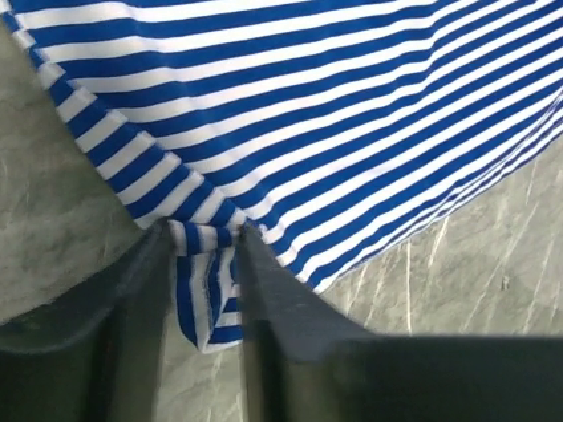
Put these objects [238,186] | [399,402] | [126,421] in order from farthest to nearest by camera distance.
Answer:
[238,186] → [126,421] → [399,402]

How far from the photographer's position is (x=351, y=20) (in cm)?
19.9

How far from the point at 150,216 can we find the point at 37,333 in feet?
0.314

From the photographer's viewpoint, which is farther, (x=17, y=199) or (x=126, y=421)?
(x=17, y=199)

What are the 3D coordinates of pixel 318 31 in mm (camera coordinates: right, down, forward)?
(13, -67, 191)

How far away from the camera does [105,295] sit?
89mm

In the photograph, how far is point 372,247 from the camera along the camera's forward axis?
234 millimetres

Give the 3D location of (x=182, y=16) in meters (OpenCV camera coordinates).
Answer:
(-0.031, -0.060, 0.155)

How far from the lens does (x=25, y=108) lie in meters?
0.135

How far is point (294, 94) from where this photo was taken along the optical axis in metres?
0.191

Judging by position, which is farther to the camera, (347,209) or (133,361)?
(347,209)

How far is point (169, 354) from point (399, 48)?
0.500ft

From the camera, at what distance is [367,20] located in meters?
0.204

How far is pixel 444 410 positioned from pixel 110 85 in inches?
5.25

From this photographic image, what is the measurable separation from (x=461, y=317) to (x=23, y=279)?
244 millimetres

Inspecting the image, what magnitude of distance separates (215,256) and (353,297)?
0.299 feet

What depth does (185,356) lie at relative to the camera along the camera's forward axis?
0.190 metres

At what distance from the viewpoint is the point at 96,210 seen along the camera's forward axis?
155mm

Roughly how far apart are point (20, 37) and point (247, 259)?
0.276 ft

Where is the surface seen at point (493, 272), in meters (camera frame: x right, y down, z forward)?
(0.123, 0.036, 0.322)

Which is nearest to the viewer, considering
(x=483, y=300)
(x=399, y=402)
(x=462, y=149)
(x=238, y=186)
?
(x=399, y=402)

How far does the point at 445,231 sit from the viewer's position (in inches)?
11.04
